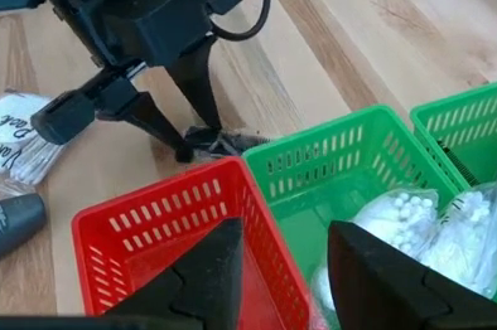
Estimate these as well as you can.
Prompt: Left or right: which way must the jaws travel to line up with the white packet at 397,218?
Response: My answer: right.

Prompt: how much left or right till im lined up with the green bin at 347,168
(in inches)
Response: It's 2.6 inches right.

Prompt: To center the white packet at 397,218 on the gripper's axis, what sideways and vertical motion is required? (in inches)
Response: Go 2.6 inches right and 1.7 inches down.

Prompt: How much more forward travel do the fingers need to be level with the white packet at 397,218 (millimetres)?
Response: 88 millimetres.

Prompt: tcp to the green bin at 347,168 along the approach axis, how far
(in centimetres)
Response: Approximately 19.7 centimetres.

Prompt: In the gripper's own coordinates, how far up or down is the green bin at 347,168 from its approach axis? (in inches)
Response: Shift 2.3 inches down.

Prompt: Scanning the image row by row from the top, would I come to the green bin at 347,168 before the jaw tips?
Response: Yes.

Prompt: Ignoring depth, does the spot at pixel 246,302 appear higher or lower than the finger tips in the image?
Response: In the image, the spot at pixel 246,302 appears lower than the finger tips.

